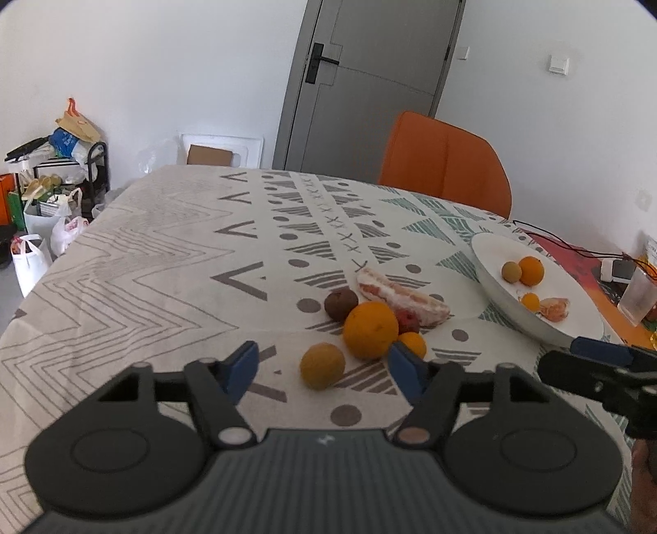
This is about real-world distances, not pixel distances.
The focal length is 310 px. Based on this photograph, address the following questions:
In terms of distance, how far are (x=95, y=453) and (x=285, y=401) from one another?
0.127 meters

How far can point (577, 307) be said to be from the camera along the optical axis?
29.6cm

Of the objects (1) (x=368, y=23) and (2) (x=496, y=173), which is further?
(1) (x=368, y=23)

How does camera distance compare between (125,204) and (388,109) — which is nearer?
(125,204)

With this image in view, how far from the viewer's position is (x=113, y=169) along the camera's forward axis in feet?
4.558

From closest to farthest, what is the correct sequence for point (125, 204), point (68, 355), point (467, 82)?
point (68, 355), point (125, 204), point (467, 82)

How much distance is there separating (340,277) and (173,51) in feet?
5.384

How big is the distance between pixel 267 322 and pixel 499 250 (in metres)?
0.318

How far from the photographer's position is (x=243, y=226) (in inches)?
12.05

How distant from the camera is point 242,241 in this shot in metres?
0.281

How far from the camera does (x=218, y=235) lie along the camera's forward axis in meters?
0.283

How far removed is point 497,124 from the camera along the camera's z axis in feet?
3.678

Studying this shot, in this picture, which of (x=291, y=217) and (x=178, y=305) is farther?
(x=291, y=217)

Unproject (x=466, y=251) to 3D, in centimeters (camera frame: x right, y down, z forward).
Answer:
(19.2, -3.0, 38.3)

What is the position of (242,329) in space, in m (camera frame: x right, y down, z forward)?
(-0.055, 0.037, 0.198)

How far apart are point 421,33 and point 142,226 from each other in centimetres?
182.6

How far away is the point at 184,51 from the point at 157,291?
1607mm

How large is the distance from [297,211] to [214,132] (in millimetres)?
1405

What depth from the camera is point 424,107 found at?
1.568m

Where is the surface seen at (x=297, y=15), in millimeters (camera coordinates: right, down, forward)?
(-139, -1327, 1145)

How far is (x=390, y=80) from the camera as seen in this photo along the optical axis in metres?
1.442

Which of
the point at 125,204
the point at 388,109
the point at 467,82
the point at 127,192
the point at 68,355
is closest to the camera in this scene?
the point at 68,355

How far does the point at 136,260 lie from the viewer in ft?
0.736
